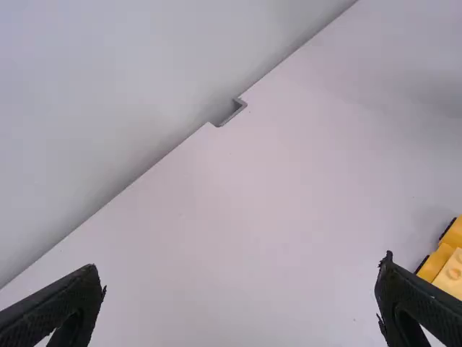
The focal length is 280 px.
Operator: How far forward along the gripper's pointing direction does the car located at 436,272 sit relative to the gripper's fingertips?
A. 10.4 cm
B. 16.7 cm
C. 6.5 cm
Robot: A. 10.4 cm
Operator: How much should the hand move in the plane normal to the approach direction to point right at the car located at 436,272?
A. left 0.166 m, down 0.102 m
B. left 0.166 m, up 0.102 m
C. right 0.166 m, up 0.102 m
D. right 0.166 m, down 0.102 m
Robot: D. right 0.166 m, down 0.102 m
